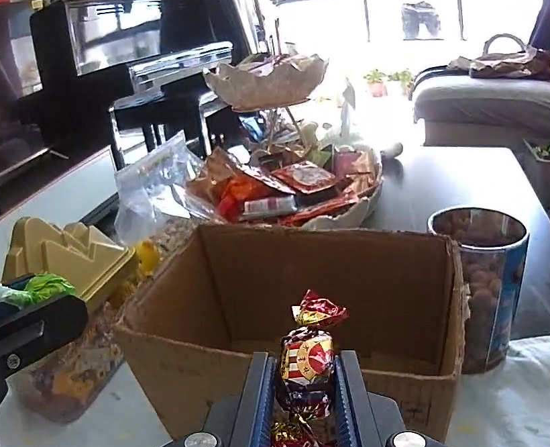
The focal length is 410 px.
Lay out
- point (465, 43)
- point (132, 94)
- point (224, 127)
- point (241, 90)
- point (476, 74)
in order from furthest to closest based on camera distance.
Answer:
point (465, 43) > point (224, 127) > point (476, 74) > point (132, 94) > point (241, 90)

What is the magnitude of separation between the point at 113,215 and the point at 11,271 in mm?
1463

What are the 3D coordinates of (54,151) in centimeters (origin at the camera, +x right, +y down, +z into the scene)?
(-101.3, -34.3, 169.3)

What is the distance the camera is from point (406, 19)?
3.624m

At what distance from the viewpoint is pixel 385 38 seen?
12.397 feet

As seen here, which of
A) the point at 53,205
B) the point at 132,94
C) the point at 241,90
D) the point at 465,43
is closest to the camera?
the point at 241,90

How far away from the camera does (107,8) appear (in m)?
1.739

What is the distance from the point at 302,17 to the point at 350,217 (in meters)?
4.000

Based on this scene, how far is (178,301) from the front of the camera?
1.163 ft

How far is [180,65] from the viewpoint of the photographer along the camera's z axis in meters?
1.934

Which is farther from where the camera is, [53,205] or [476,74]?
[476,74]

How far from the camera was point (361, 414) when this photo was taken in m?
0.083

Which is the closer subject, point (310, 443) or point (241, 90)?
point (310, 443)

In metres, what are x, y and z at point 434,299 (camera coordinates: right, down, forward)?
(0.136, 0.064, 0.329)

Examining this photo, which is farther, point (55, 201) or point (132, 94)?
point (132, 94)

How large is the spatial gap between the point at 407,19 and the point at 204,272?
13.386ft

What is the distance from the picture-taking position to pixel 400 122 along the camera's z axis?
117.60 inches

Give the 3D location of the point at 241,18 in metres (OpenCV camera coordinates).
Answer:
(-0.233, -1.345, 2.476)

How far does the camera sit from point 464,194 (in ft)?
2.343

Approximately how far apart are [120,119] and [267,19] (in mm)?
2424

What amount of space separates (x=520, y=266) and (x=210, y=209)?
403 millimetres

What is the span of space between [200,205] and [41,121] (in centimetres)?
165.1

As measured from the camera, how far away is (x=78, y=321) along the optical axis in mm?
138
